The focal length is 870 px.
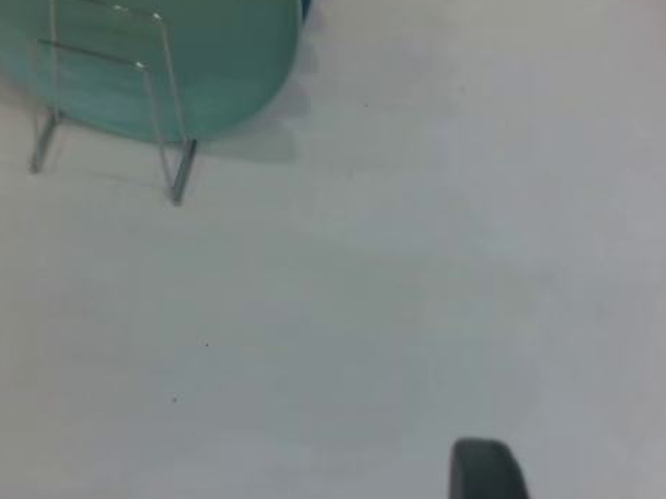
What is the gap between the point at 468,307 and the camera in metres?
0.50

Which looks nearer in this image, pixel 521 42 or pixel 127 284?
pixel 127 284

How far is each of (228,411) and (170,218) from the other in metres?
0.13

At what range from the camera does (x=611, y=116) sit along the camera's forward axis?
23.68 inches

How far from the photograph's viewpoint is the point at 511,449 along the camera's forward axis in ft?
1.49

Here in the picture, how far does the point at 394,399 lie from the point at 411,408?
10mm

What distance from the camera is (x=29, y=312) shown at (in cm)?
46.3

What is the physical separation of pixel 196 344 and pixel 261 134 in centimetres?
15.6

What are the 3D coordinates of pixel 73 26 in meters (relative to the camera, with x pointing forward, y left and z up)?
(0.505, 0.150, 0.129)

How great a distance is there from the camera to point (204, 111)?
1.711 feet

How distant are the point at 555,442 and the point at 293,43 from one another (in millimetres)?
253

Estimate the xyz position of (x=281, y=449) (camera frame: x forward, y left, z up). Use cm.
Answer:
(43.8, 2.6, -10.2)

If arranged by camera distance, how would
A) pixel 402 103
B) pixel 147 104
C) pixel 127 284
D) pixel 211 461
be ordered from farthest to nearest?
pixel 402 103, pixel 147 104, pixel 127 284, pixel 211 461

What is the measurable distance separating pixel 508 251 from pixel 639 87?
0.596ft

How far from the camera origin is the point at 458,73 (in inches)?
23.88

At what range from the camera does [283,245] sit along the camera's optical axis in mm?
509

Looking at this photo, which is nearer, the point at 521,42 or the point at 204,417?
the point at 204,417

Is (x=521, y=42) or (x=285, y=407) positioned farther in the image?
(x=521, y=42)

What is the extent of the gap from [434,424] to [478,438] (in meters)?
0.02

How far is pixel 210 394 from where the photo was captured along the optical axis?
45.0 cm

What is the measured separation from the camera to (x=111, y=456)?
42.5cm

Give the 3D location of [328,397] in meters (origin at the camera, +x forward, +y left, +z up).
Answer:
(0.458, 0.002, -0.079)

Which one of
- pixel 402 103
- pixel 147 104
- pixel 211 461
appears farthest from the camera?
pixel 402 103
